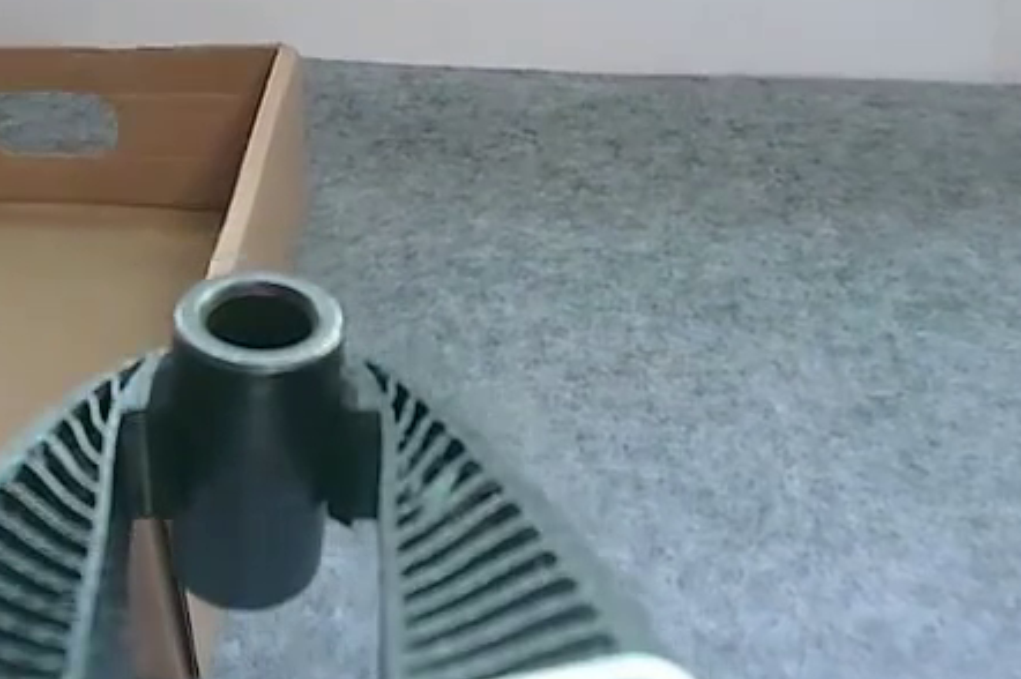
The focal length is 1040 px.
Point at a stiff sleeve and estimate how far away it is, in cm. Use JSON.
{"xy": [248, 506], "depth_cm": 11.5}
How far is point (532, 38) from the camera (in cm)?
44.1
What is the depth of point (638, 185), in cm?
37.5
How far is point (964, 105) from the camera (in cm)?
41.8
